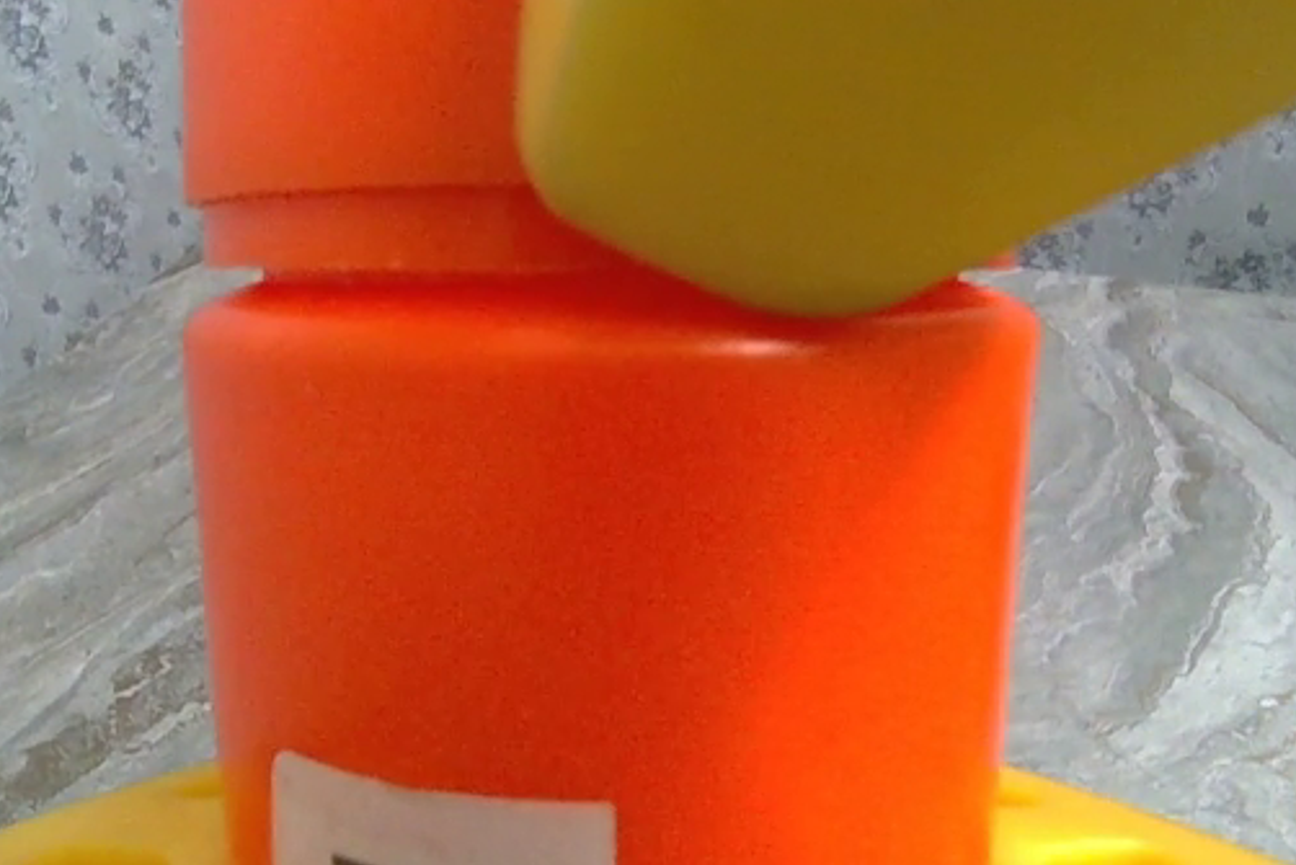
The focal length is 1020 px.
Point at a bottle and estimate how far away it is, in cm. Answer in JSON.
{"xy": [602, 654], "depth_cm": 4.4}
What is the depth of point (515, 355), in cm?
4.2
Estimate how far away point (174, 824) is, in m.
0.071
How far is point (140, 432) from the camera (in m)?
0.523
